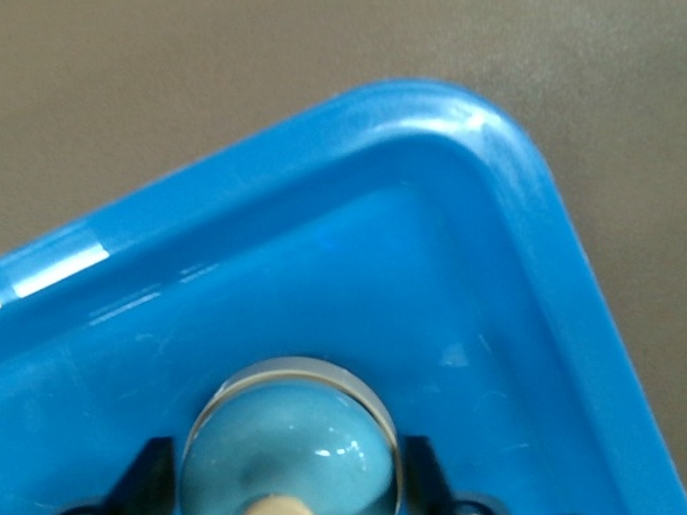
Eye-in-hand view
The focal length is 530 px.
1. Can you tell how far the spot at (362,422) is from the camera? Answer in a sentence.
The spot at (362,422) has a depth from the camera of 13.9 cm.
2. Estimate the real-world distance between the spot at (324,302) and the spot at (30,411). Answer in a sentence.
The spot at (30,411) lies at a distance from the spot at (324,302) of about 9.9 cm.
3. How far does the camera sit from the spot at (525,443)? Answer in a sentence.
Along the camera's viewing axis, the spot at (525,443) is 16.0 cm out.
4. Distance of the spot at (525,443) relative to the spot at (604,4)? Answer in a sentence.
The segment joining the spot at (604,4) and the spot at (525,443) has a length of 13.0 cm.
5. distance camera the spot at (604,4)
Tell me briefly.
The spot at (604,4) is at a depth of 15.5 cm.
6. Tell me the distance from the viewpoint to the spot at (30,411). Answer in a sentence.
The spot at (30,411) has a depth from the camera of 16.2 cm.
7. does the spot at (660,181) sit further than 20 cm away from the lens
Nope.
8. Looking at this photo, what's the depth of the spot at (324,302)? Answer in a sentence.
The z-distance from the camera to the spot at (324,302) is 15.9 cm.
